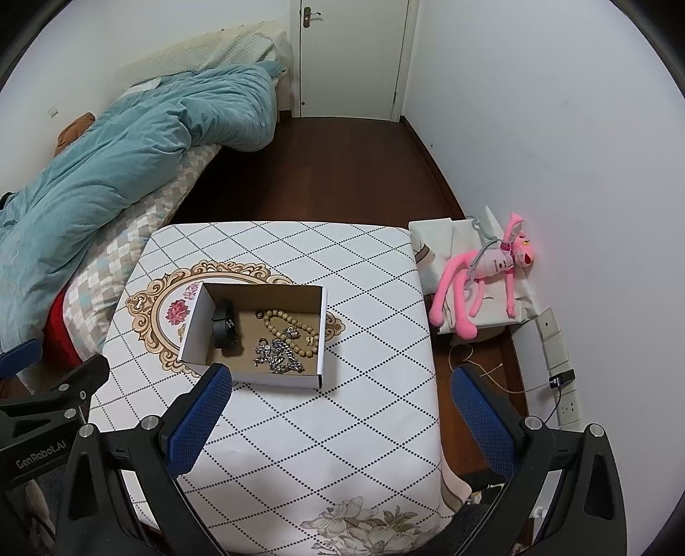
**Give the depth of the surface at x=168, y=336 relative to the camera.
(A) 0.359 meters
(B) 0.163 meters
(C) 0.242 meters
(D) 0.110 meters**
A

**I want to know how far the surface at x=260, y=118 is from the surface at x=205, y=271.
(A) 0.998 meters
(B) 2.996 meters
(C) 1.729 meters
(D) 0.576 meters**
A

**Determine whether the surface at x=205, y=271 is positioned at a distance of less than 0.3 meters from the camera.
(A) Yes
(B) No**
B

**Say whether the surface at x=141, y=293 is located less than 0.2 meters from the camera that shot this.
(A) Yes
(B) No**
B

**Say the depth of the surface at x=454, y=477.
(A) 0.304 meters
(B) 0.612 meters**
A

